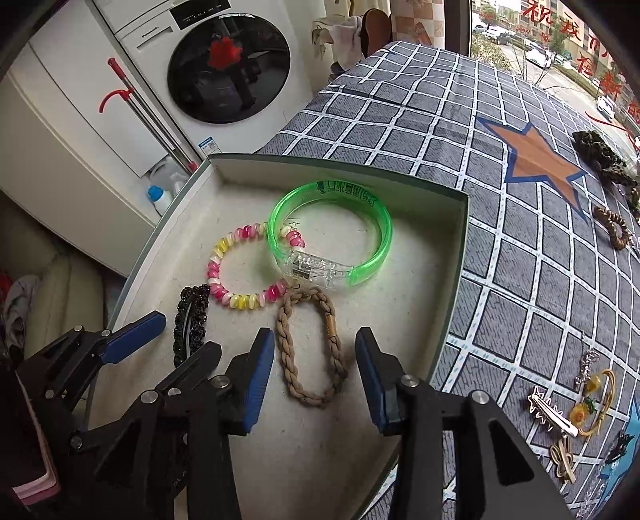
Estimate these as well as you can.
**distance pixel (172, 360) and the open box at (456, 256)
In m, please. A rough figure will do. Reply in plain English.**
From pixel (172, 360) to the open box at (456, 256) it is 0.20m.

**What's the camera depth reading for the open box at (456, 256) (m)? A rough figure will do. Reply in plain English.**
The open box at (456, 256) lies at roughly 0.11m from the camera.

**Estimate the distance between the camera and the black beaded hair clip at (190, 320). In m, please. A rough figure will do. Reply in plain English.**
The distance between the lens and the black beaded hair clip at (190, 320) is 0.15m.

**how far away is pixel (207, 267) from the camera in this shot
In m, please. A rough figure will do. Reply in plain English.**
Measured from the camera, pixel (207, 267) is 0.18m away.

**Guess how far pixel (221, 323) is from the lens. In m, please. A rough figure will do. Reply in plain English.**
In this image, the depth of pixel (221, 323) is roughly 0.15m.

